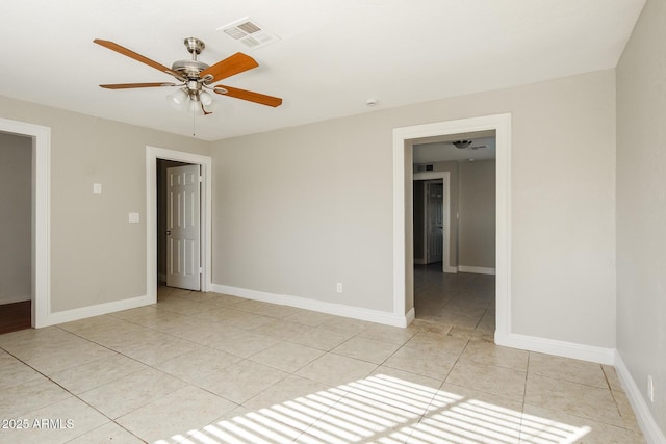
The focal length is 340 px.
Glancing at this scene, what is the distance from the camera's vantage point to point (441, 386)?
241 centimetres

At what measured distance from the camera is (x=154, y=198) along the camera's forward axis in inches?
181

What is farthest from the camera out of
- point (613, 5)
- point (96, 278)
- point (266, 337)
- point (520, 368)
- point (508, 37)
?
point (96, 278)

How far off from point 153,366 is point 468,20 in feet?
10.9

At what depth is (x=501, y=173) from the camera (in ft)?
10.2

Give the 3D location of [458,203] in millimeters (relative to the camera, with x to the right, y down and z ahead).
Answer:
(2712, -405, 7383)

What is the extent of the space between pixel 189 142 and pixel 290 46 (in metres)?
3.22

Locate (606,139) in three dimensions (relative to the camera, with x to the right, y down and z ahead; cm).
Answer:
(217, -65, 271)

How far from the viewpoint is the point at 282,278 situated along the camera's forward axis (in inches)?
181

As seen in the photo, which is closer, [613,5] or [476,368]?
[613,5]

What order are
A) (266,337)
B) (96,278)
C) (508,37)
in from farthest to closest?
(96,278) → (266,337) → (508,37)

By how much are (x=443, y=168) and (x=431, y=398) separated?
5860mm

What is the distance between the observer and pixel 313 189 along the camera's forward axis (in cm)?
427

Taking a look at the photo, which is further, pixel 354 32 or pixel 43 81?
pixel 43 81

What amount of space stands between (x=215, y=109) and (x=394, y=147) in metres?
2.01

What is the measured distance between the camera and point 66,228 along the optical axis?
12.5 feet

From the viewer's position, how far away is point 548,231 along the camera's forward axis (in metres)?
2.93

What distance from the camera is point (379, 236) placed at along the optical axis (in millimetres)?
3805

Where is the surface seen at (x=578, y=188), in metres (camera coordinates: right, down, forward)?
(2.01, -0.27, 2.80)

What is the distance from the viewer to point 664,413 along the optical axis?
161 cm

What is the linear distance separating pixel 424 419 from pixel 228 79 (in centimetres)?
293

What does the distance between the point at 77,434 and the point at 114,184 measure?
3139 millimetres

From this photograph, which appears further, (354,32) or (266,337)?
(266,337)
